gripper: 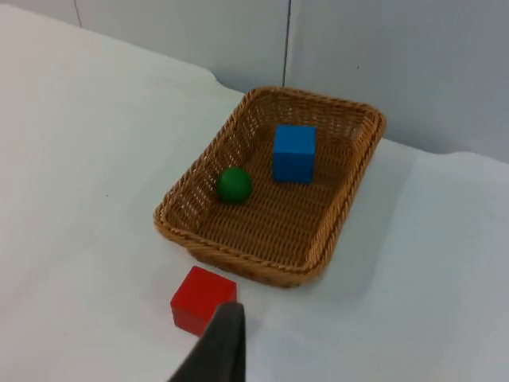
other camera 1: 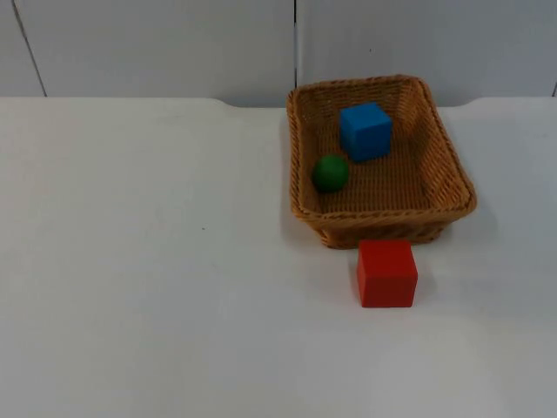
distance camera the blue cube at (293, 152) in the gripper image Around 574 mm
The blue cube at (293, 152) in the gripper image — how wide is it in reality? Around 49 mm
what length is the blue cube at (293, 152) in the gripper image Around 70 mm
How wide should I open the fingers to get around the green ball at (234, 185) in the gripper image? Around 44 mm
